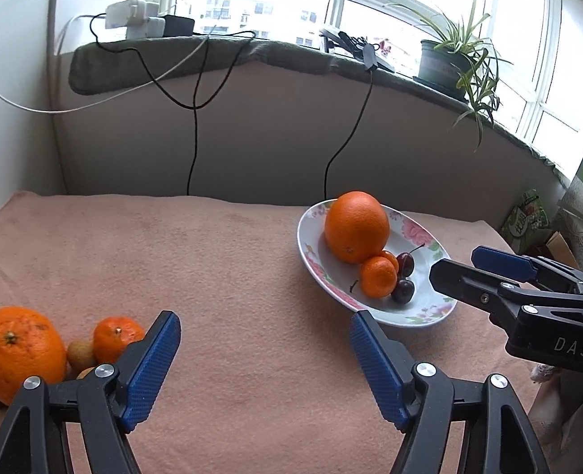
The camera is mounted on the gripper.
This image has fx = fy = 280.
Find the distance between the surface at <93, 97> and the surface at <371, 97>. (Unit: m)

roughly 0.457 metres

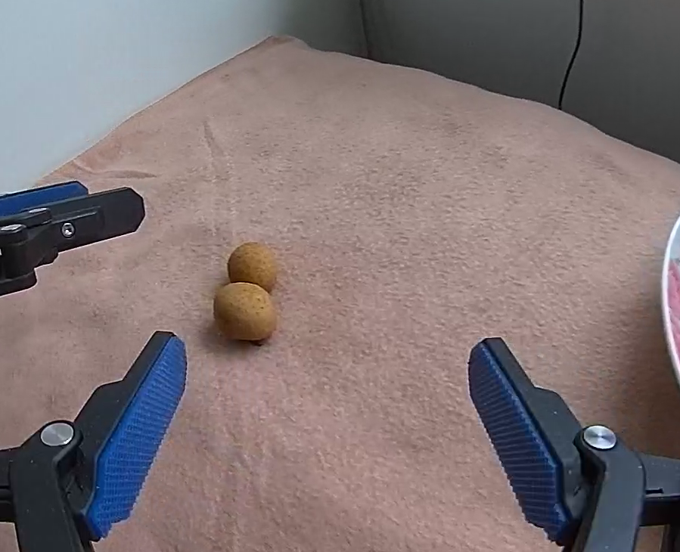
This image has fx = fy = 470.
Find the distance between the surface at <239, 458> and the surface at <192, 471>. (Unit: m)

roughly 0.021 metres

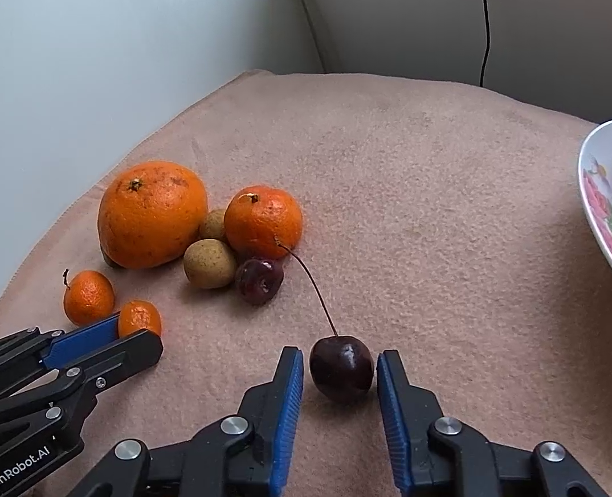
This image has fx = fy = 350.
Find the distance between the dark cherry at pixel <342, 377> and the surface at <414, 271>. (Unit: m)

roughly 0.063 metres

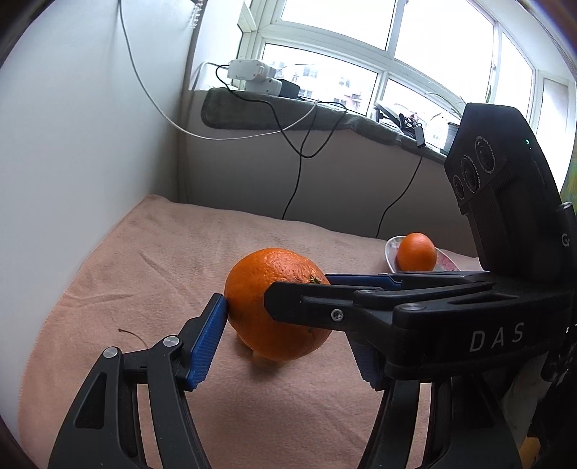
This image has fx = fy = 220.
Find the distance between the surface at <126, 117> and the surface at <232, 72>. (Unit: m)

roughly 0.306 metres

